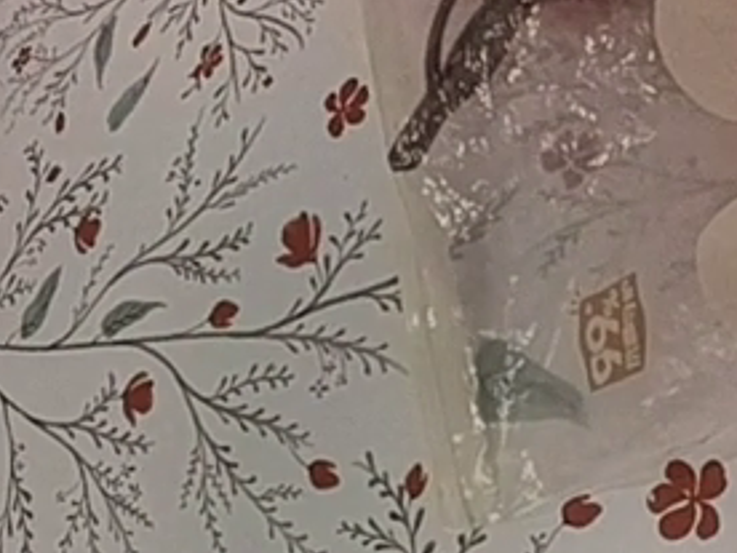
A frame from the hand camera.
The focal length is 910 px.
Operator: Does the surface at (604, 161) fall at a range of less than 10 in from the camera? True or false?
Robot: True.
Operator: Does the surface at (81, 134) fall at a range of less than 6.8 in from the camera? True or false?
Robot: False.
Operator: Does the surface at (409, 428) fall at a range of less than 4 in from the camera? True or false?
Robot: False.
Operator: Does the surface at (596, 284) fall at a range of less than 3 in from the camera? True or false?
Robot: False.
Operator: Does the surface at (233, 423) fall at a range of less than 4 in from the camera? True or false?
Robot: False.
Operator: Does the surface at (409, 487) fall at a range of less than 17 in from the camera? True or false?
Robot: True.
